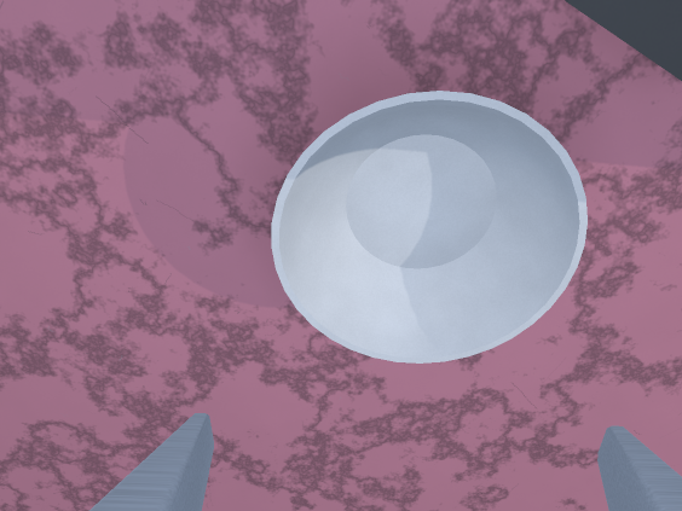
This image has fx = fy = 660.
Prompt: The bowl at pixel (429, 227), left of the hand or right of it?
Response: Hmm, right.

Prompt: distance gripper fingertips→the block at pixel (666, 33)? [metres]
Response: 0.168 metres in a straight line.

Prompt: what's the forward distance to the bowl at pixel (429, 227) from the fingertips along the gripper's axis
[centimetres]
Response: About 14.5 centimetres along the axis.

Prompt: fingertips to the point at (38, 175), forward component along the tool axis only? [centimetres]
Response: Around 14.3 centimetres to go.

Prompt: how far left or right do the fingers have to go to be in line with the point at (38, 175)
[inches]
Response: Around 5.8 inches to the left.

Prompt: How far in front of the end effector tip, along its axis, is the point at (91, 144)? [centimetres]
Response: Approximately 14.5 centimetres.

